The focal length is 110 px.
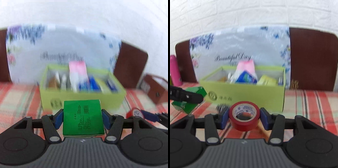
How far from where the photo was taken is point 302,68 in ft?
1.261

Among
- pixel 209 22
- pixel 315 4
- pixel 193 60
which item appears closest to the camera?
pixel 315 4

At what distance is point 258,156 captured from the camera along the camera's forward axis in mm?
45

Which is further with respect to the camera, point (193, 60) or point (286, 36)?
point (193, 60)

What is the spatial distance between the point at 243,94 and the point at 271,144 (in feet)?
0.822

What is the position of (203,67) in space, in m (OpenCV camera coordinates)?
(-0.256, -0.083, 0.499)

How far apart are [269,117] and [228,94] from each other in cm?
23.6

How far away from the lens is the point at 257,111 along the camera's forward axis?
0.416 feet

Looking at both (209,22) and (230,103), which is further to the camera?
(209,22)

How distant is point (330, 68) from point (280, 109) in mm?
273

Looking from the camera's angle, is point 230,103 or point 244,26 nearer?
point 230,103

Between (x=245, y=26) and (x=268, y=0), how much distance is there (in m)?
0.147

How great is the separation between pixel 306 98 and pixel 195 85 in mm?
536

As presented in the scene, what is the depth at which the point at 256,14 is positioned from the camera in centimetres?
36.4

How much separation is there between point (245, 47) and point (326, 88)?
381 millimetres

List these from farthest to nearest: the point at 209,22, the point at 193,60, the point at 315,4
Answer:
the point at 193,60, the point at 209,22, the point at 315,4

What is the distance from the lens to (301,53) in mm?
364

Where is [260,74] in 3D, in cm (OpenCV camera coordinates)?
(2.5, -3.7, 43.0)

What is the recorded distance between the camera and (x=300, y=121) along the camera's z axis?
0.081 metres

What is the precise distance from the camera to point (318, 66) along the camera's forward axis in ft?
1.186

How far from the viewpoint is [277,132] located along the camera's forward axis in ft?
0.219

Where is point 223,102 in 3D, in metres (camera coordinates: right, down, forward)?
(-0.102, 0.062, 0.344)

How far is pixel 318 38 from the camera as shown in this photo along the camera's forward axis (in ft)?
1.057
